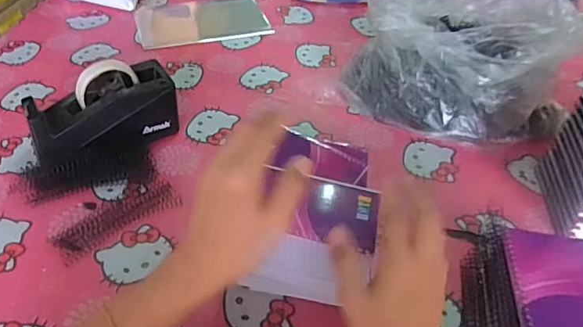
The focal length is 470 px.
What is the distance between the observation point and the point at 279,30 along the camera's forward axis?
963mm

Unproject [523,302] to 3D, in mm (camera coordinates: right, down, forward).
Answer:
(187, 113, 415)

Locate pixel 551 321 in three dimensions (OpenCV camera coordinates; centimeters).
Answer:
(20.1, 12.3, 40.2)

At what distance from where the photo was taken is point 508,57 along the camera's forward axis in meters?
0.63

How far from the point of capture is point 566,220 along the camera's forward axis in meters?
0.61

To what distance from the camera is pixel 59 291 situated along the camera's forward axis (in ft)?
1.61

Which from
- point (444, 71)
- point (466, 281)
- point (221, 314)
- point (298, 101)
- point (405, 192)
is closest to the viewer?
point (405, 192)

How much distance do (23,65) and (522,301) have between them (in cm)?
84.2

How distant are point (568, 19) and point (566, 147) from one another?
16.1 cm

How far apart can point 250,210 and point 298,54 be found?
597mm

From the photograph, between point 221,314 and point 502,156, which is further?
point 502,156

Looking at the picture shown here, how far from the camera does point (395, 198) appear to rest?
16.38 inches

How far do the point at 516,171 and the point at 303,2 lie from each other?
0.57 m

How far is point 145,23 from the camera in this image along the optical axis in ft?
3.45

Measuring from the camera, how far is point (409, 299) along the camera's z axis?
36.7 centimetres

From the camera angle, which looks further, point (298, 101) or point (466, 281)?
point (298, 101)

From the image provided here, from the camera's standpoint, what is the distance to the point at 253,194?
34.8 centimetres

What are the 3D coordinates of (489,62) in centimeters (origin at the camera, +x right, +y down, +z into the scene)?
(25.0, -13.0, 64.3)

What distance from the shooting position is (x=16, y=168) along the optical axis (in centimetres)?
62.0

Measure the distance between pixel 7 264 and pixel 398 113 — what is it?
1.858ft

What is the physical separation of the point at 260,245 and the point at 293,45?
63.7 cm

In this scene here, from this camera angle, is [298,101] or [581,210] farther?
[298,101]

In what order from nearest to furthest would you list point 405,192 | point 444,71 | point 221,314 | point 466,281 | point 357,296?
1. point 357,296
2. point 405,192
3. point 221,314
4. point 466,281
5. point 444,71
